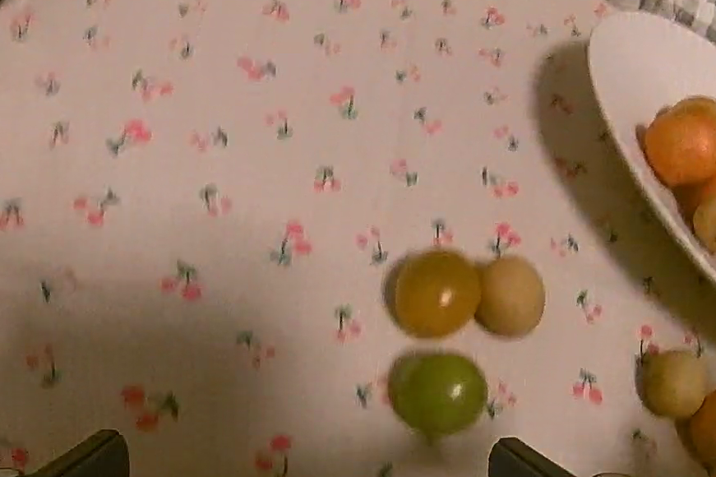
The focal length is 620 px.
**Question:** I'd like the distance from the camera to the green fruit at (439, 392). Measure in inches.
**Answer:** 7

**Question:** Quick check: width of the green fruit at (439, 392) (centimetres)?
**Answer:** 3

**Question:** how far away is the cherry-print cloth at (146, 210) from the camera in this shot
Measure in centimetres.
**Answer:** 21

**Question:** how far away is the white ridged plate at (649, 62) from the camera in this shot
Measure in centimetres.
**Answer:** 28

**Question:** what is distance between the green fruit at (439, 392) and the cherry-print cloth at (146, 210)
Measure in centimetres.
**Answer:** 12

